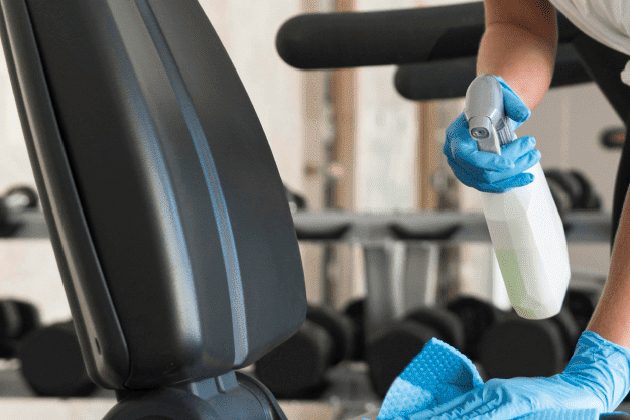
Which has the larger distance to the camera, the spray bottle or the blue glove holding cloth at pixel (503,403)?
It's the spray bottle.
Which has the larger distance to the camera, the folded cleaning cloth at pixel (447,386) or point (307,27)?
It's point (307,27).
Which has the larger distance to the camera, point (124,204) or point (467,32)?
It's point (467,32).
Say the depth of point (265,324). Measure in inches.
Its depth is about 37.1 inches.
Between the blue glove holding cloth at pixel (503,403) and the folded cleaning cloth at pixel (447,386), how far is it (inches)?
My estimate is 2.3 inches.
